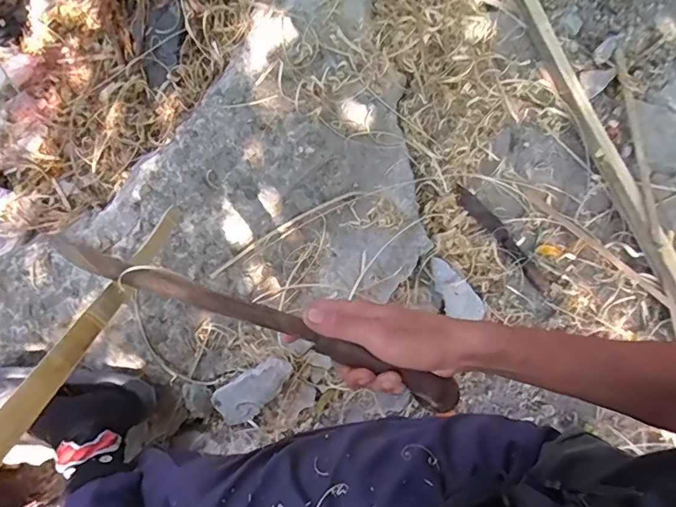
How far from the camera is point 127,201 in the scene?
0.868m

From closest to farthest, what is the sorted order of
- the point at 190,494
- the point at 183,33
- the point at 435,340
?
1. the point at 435,340
2. the point at 190,494
3. the point at 183,33

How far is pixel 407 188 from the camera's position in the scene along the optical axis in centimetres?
86.9

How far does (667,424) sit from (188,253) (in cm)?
68.8

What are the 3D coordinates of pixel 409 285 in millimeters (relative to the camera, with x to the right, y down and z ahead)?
(127, 57, 846)

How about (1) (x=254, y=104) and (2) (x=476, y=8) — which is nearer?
(1) (x=254, y=104)

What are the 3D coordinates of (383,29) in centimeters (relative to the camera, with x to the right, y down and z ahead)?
(8.4, -41.4, 87.8)

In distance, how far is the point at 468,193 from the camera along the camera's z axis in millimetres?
900

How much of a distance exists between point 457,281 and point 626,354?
1.443ft

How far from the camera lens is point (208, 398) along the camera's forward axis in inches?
32.25

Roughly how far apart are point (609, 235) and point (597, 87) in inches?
11.78

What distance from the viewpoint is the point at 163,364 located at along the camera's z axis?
2.680 feet

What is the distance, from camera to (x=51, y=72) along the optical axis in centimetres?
108.1

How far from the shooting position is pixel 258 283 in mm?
838

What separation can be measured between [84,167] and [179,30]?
35.7cm

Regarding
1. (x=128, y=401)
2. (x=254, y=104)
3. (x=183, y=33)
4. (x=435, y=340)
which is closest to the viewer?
(x=435, y=340)

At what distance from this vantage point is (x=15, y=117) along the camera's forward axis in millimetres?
1049

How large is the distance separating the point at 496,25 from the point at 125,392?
1019 mm

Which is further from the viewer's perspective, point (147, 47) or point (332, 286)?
point (147, 47)

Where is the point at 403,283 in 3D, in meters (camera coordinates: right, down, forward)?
(0.116, 0.053, 0.849)

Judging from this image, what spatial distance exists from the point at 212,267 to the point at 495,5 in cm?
81.1

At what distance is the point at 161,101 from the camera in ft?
3.346

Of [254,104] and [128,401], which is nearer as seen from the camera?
[128,401]
